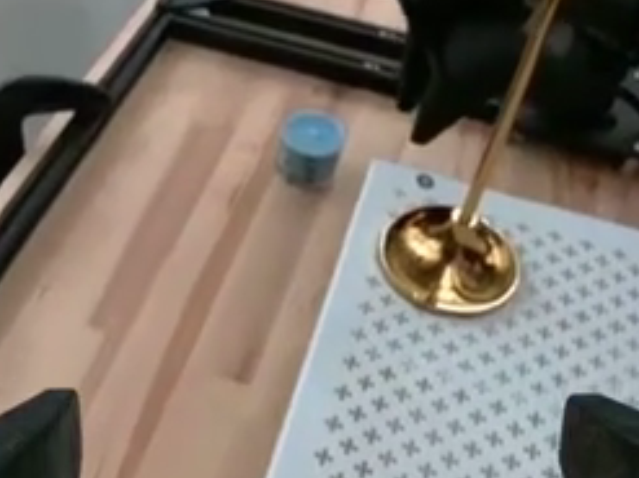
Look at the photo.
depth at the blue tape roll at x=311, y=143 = 632 millimetres.
